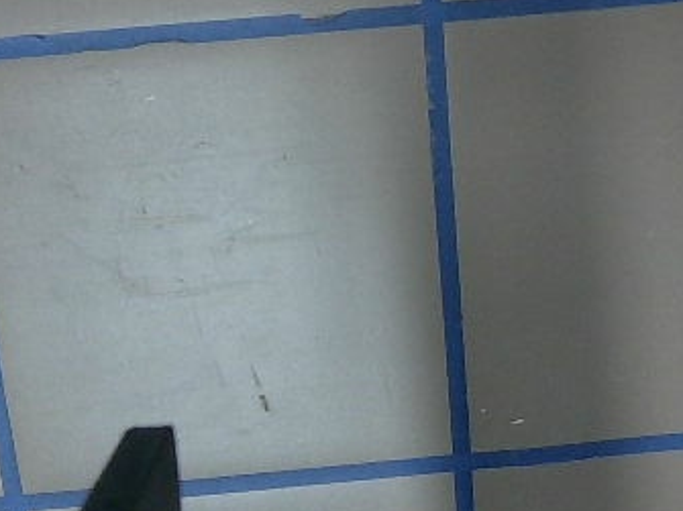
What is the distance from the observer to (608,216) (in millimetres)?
479

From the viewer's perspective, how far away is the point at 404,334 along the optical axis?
0.50 m

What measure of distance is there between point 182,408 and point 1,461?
0.328 ft

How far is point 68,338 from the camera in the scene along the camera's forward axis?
499 mm

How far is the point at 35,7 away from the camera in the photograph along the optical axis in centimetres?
45.9

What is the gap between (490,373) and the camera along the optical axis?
0.50 metres

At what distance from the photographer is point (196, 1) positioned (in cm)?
45.7

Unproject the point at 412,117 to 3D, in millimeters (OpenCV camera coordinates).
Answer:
(35, -69, 468)

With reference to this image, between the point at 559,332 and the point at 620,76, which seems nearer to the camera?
the point at 620,76

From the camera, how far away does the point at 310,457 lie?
51.3cm

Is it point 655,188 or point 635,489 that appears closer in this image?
point 655,188

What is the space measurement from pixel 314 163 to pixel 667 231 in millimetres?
183

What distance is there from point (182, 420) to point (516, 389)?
176 mm

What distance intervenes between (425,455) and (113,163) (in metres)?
0.22

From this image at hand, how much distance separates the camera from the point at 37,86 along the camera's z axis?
1.535ft

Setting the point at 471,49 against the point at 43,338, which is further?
the point at 43,338

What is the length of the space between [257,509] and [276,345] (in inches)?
3.68

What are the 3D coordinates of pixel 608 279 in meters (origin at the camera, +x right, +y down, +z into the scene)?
(0.138, 0.013, 0.487)

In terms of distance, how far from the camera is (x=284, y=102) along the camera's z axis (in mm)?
468

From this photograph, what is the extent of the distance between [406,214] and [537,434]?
0.14 m

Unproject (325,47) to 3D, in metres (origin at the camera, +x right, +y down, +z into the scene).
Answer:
(-0.008, -0.101, 0.461)
